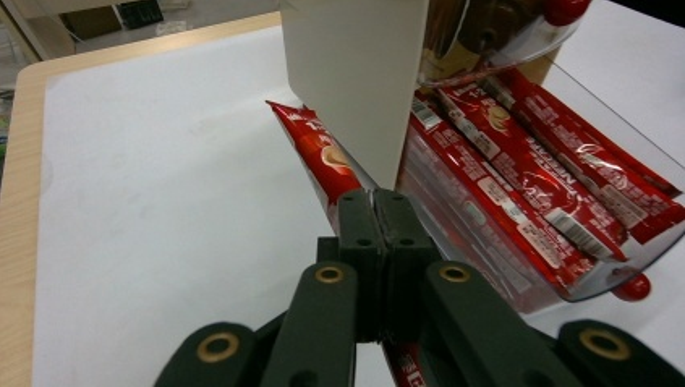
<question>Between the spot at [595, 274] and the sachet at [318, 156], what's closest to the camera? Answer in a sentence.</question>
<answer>In this photo, of the spot at [595, 274] and the sachet at [318, 156], the one closer to the camera is the sachet at [318, 156].</answer>
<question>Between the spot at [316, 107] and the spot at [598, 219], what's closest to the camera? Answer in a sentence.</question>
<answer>In this photo, of the spot at [316, 107] and the spot at [598, 219], the one closer to the camera is the spot at [598, 219].</answer>
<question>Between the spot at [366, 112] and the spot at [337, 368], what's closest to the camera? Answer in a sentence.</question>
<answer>In this photo, of the spot at [366, 112] and the spot at [337, 368], the one closer to the camera is the spot at [337, 368].</answer>
